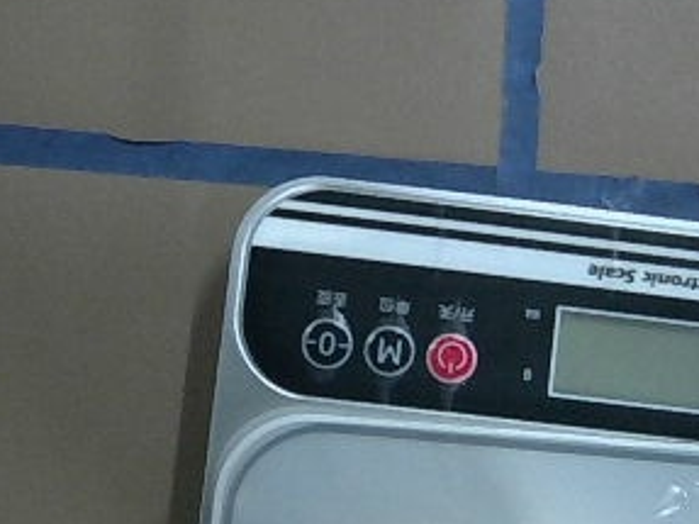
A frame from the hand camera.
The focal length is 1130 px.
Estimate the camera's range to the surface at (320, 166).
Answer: 28.7 centimetres
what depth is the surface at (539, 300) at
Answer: 26.7 centimetres
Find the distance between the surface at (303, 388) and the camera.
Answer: 26.1 centimetres
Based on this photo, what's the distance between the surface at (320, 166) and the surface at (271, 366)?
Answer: 5.5 centimetres
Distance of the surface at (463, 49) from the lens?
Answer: 29.3 centimetres
